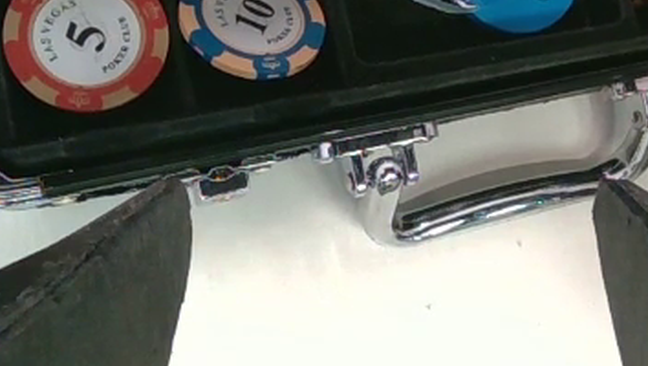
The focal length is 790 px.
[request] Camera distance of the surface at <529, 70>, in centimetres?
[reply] 21.6
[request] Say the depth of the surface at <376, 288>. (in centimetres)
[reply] 24.4
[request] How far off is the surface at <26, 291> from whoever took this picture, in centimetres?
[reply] 9.8
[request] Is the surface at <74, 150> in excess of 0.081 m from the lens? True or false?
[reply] true
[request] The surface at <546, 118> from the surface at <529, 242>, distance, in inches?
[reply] 1.7
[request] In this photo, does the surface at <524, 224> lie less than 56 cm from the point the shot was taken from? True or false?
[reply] true
